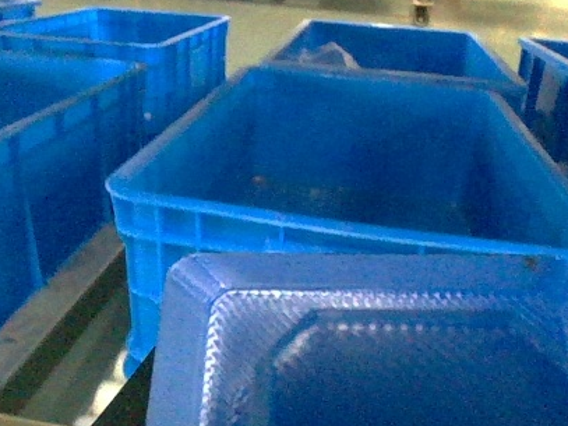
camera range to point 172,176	45.1 cm
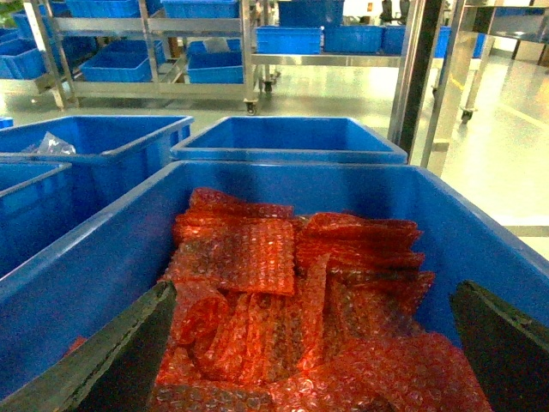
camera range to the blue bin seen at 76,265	24.9 cm
